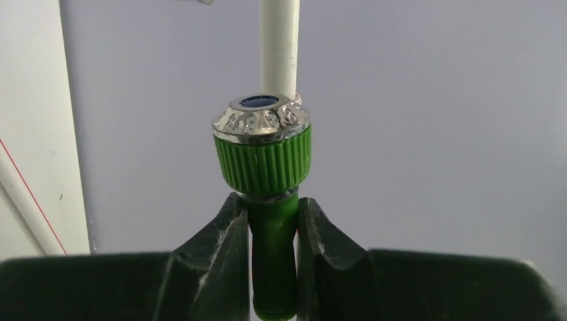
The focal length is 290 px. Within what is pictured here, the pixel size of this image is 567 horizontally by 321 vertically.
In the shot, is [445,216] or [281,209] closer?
[281,209]

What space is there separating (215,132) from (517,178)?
850mm

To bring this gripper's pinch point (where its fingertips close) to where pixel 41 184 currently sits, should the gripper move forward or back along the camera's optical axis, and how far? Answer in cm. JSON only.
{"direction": "forward", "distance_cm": 33.9}

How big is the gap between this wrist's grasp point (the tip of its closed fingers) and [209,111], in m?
0.517

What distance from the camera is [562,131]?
697 mm

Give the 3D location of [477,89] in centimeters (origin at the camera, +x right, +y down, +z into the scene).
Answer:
(45.9, -16.2, 66.9)

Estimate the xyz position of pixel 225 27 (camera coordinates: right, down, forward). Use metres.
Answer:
(-0.118, -0.282, 0.613)

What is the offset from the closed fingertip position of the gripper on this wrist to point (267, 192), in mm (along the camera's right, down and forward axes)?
(-3, -6, -40)

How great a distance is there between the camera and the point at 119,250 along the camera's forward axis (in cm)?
64.4

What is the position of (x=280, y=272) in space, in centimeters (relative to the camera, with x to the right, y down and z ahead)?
(0.0, 4.7, 12.0)

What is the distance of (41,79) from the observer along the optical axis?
507mm

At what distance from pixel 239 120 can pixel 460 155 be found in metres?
0.730

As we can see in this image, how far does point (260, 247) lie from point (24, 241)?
0.514 m

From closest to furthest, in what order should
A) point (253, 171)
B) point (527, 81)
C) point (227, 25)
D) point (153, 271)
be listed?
point (153, 271) → point (253, 171) → point (227, 25) → point (527, 81)

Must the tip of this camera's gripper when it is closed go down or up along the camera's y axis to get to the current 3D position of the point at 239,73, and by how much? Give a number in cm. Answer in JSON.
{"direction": "up", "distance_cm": 20.4}

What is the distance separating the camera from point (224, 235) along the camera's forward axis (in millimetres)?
92

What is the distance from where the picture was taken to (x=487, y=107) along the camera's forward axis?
0.675 m

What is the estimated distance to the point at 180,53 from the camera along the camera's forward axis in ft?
2.001

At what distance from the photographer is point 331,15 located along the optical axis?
629mm

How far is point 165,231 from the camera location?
647 millimetres

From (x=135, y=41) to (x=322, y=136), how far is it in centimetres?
44.7

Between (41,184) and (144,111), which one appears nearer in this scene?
(41,184)

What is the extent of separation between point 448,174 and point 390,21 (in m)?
0.382

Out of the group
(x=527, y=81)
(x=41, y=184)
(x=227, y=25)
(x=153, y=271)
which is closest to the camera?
(x=153, y=271)

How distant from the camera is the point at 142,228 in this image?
642 millimetres

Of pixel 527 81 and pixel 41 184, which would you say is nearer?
pixel 41 184

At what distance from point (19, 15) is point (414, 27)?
2.465 feet
